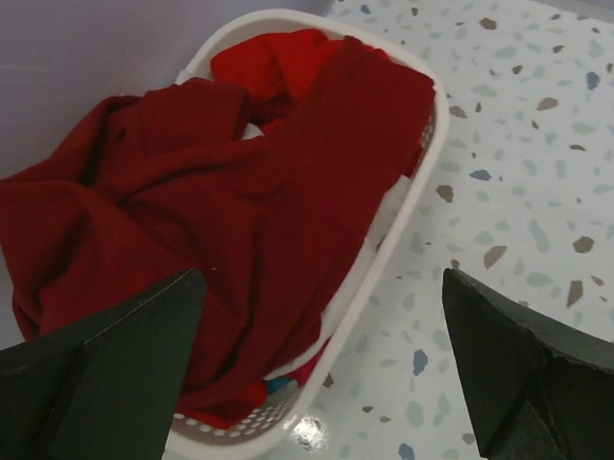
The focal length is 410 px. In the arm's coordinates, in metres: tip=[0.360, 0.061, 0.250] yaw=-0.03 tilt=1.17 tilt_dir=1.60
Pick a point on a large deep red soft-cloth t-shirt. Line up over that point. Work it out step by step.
Large deep red soft-cloth t-shirt: pixel (153, 190)
Spot straight below the gripper: (361, 312)
Error right in the picture ≈ -0.120 m
Error up in the picture ≈ 0.068 m
Picture right, in the arm's axes = (cos(yaw), sin(yaw)) = (cos(-0.03), sin(-0.03)) = (1.000, -0.030)
Picture up, in the arm's axes = (-sin(yaw), cos(yaw)) = (0.030, 1.000)
Move = error right × picture right + error up × picture up = -0.120 × (1.000, -0.030) + 0.068 × (0.030, 1.000) = (-0.118, 0.072) m
New position = tip + move = (0.360, 0.061) + (-0.118, 0.072) = (0.242, 0.133) m
Length of the move = √((-0.118)² + 0.072²) = 0.138 m
Lined up to begin with (within 0.02 m)? 0.138 ≥ 0.02, so no
